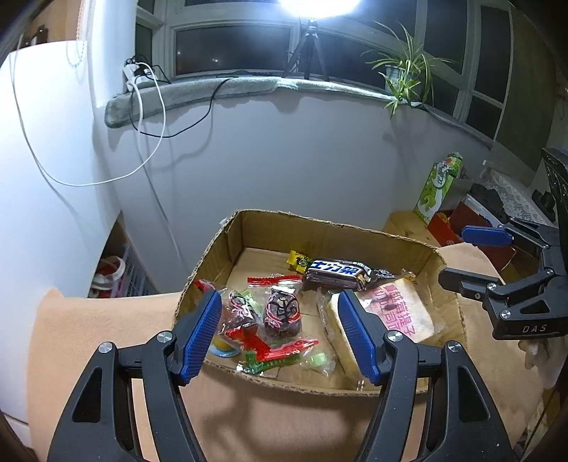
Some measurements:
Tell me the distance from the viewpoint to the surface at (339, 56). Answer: Roughly 0.487 m
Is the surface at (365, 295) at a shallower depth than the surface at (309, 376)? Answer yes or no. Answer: No
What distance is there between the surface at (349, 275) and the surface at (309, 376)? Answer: Roughly 0.106 m
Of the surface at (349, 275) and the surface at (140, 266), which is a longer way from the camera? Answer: The surface at (140, 266)
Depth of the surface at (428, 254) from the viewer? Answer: Roughly 0.228 m
